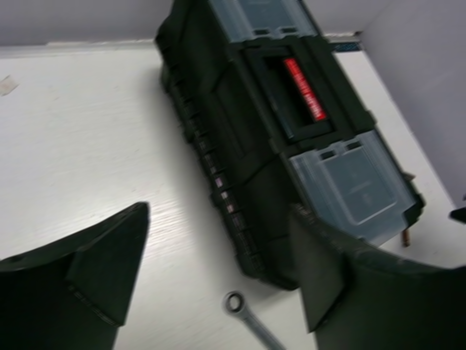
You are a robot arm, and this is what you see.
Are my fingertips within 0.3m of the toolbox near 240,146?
Yes.
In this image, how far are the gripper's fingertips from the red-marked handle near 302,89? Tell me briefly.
0.244m in a straight line.
